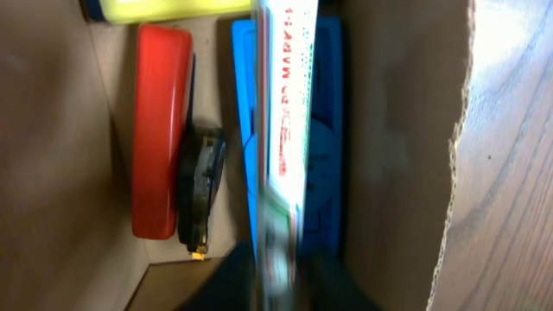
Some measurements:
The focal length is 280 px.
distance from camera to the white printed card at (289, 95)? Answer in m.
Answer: 0.066 meters
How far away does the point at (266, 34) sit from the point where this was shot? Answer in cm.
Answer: 6.2 centimeters
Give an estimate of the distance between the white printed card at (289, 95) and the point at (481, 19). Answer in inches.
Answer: 6.2 inches
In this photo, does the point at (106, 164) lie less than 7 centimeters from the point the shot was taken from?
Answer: Nope
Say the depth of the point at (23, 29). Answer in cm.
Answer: 10.3 centimeters
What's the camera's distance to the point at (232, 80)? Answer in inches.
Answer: 6.1 inches
